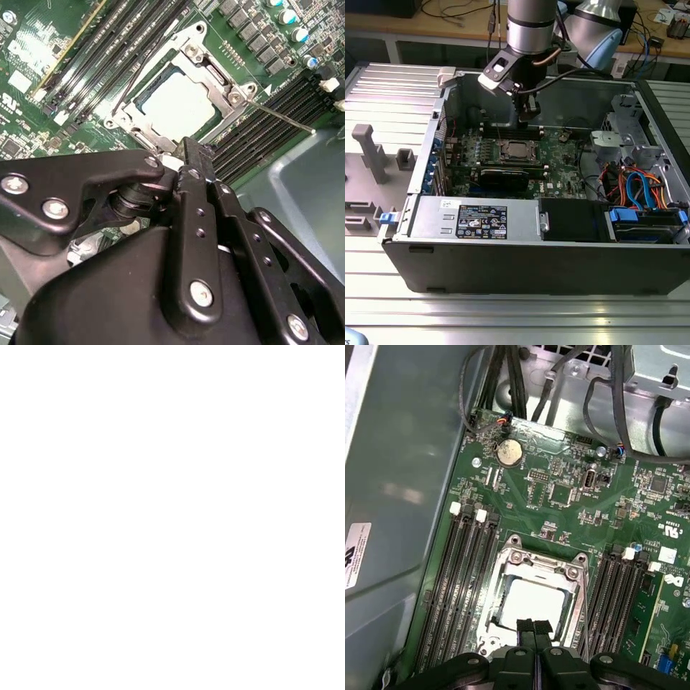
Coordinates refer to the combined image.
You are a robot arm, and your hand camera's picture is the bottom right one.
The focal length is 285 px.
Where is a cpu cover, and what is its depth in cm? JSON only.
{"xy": [545, 560], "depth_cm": 22.3}
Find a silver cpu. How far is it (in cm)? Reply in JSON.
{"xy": [532, 605], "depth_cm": 22.1}
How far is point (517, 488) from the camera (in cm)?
23.0
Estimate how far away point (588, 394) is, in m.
0.244
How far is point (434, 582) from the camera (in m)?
0.226
